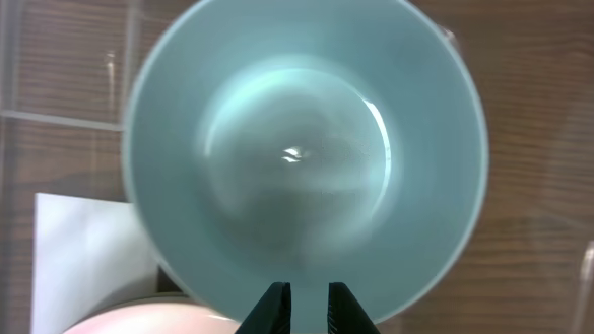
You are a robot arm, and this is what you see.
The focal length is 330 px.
* **offset from gripper axis to the blue bowl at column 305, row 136:** Right by 0.0 cm; up by 2.2 cm
* **fingertip plane to the blue bowl:** 9.2 cm
